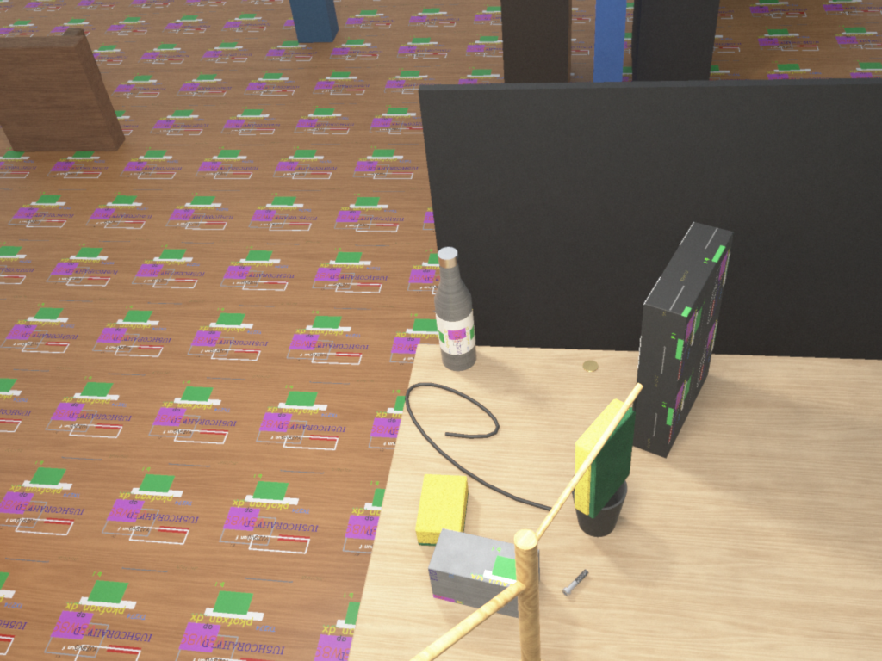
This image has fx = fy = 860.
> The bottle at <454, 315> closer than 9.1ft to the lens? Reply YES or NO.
YES
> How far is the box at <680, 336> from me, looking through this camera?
3.7ft
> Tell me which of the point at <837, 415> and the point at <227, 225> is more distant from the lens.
the point at <227, 225>
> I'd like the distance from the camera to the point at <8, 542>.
7.0ft
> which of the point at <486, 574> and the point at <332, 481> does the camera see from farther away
the point at <332, 481>
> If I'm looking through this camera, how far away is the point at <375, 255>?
9.3ft
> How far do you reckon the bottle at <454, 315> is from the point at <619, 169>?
1.4ft
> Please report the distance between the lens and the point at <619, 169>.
5.1ft
